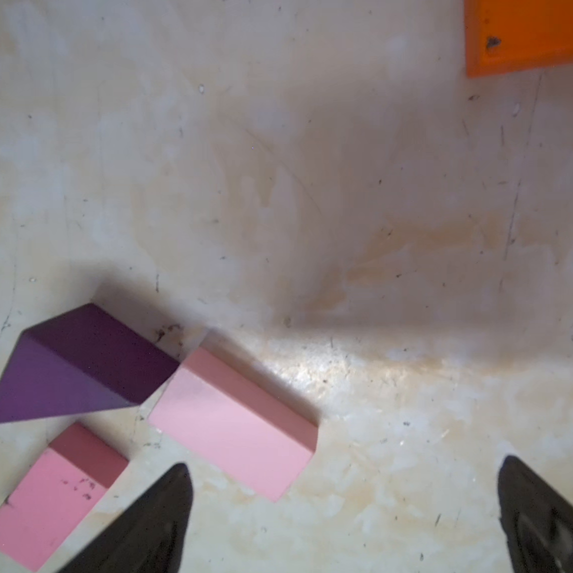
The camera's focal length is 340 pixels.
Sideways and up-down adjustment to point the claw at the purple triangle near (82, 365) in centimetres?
Move 8.6cm left and 1.9cm up to align with the purple triangle near (82, 365).
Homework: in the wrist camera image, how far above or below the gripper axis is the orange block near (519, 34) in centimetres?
10.8cm up.
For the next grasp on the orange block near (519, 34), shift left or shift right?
Going by the photo, right.
